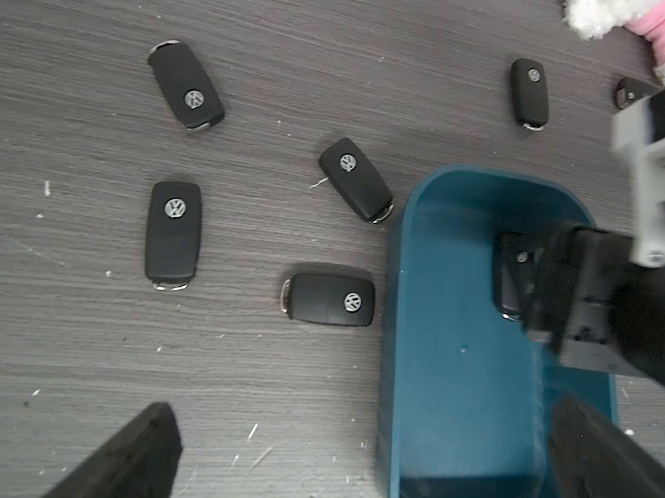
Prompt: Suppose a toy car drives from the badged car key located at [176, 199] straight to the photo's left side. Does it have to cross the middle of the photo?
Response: no

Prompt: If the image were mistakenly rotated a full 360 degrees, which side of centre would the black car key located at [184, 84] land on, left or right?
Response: left

